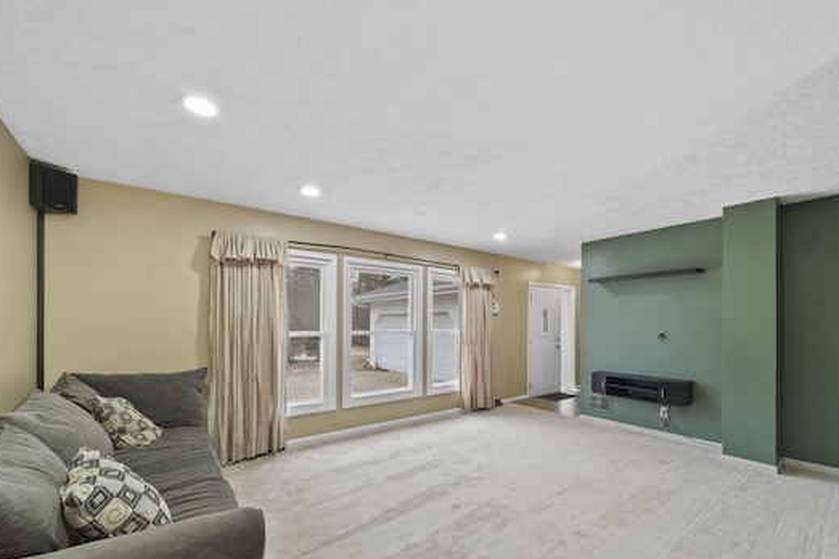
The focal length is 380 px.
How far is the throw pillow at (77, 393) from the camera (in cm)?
254.1
